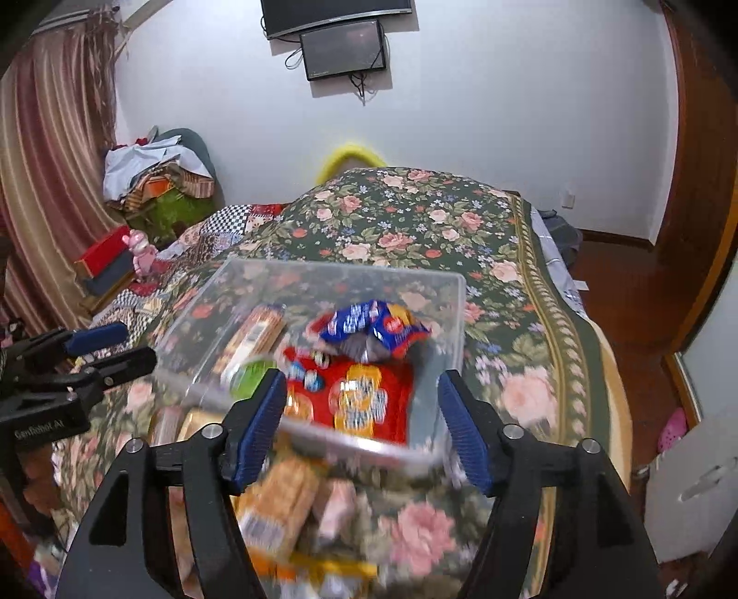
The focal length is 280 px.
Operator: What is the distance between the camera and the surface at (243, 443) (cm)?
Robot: Approx. 7.1 centimetres.
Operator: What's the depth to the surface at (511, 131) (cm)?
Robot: Approx. 112.6 centimetres.
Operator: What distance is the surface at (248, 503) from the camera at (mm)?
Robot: Approx. 133 millimetres.
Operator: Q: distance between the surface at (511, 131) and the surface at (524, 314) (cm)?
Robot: Approx. 135.6 centimetres.
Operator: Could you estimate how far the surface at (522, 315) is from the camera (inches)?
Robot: Approx. 12.1 inches.
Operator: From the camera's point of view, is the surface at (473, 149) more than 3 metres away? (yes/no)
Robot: No.
